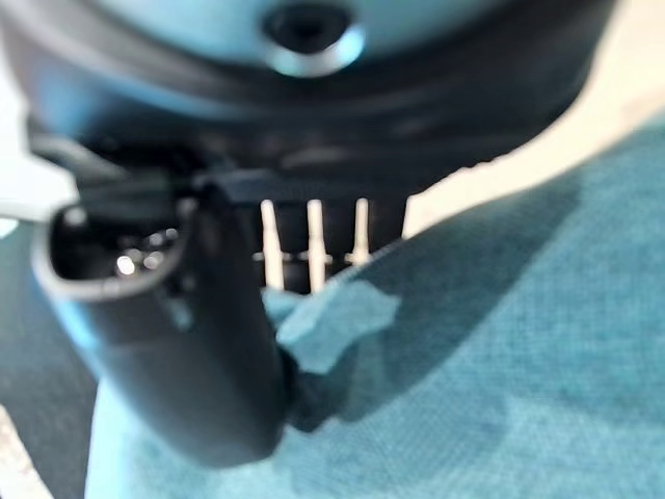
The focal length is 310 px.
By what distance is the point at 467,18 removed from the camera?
4.1cm

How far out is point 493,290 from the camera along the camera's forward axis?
89mm

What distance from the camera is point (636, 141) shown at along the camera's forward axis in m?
0.103

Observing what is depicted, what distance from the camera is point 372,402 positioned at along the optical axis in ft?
0.314

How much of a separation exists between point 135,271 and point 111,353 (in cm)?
1.7

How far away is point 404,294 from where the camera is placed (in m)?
0.101

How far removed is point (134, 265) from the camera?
0.214 feet

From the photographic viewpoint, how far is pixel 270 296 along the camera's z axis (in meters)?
0.128

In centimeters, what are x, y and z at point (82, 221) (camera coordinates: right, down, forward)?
(-5.2, -0.8, 6.6)

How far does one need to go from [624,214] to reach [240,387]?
0.111 metres

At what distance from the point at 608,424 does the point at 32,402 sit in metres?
0.850

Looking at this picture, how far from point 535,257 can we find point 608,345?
0.026 meters

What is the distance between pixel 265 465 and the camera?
0.346ft

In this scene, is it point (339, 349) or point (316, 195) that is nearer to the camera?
point (316, 195)

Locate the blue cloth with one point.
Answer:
(498, 375)

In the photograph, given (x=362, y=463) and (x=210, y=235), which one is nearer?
(x=210, y=235)

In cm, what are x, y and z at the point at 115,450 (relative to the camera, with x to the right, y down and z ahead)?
(-8.1, 7.1, 11.7)

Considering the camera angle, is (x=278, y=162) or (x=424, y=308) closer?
(x=278, y=162)
